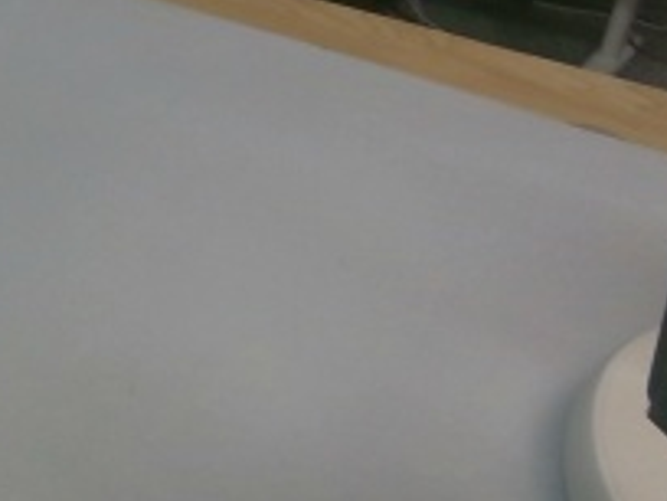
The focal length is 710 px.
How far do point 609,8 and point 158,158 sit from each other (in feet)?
5.24

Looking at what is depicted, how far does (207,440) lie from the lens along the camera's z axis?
23.0cm

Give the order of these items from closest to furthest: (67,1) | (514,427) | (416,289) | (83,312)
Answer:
(514,427)
(83,312)
(416,289)
(67,1)

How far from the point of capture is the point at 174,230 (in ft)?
0.99

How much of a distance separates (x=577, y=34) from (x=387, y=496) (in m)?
1.65

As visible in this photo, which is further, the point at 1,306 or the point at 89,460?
the point at 1,306

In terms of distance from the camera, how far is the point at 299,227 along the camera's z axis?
1.010 feet

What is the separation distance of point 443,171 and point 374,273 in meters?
0.08

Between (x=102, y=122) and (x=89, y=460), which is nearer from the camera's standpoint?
(x=89, y=460)

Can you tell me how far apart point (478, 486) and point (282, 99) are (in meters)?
0.23

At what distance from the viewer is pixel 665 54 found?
159.9 centimetres

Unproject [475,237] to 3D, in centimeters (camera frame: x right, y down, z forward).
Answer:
(5.8, -0.6, 31.0)

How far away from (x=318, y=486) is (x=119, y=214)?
0.497ft

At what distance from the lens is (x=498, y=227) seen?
316 millimetres

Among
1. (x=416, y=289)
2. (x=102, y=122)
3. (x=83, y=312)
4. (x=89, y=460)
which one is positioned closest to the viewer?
(x=89, y=460)

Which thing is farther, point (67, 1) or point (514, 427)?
point (67, 1)

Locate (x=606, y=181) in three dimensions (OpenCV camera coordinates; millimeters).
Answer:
(122, -32, 343)

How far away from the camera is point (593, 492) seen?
20.1 cm

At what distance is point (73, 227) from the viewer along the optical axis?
29.9cm

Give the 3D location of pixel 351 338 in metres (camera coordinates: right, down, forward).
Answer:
(0.005, 0.032, 0.266)

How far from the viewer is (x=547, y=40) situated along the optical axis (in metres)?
1.67

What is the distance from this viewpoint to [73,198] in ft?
1.02

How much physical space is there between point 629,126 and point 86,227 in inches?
11.49
